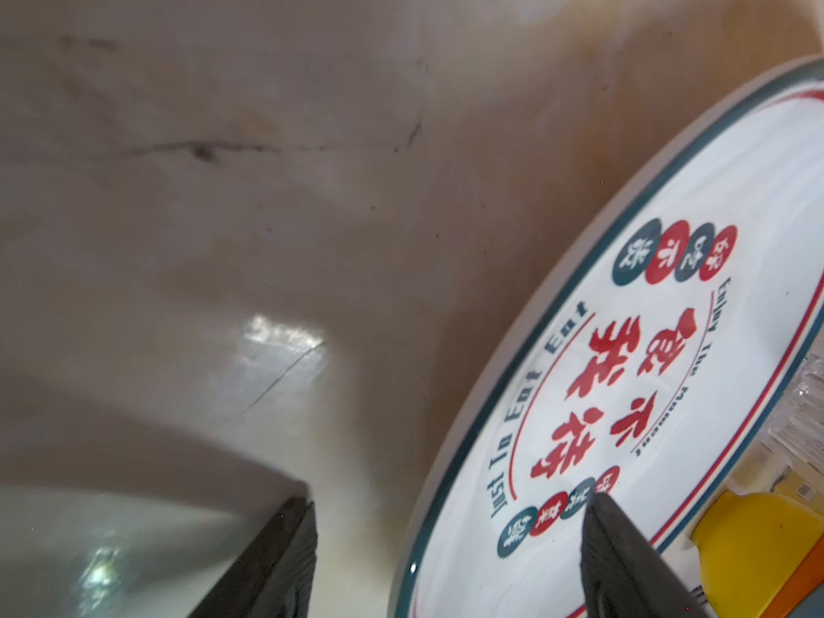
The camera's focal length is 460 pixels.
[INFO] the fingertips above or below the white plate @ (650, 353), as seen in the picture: below
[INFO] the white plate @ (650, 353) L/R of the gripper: right
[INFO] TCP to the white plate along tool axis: 60 millimeters
